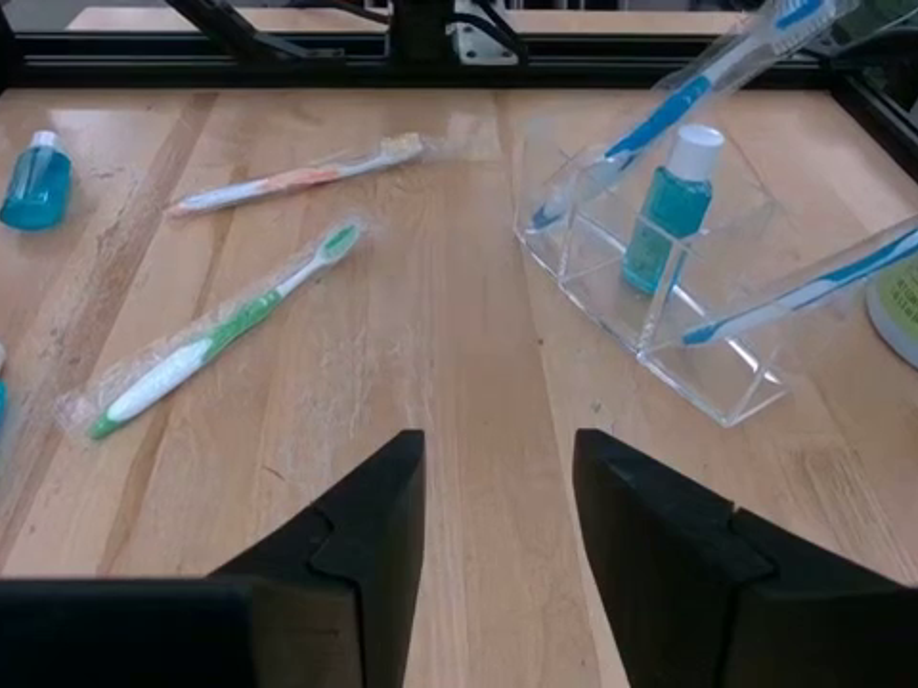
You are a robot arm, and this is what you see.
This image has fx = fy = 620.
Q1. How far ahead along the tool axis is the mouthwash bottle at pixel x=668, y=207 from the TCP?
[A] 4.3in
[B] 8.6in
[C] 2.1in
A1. B

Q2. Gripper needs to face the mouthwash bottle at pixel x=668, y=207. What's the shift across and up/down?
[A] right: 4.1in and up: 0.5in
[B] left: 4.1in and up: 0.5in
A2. A

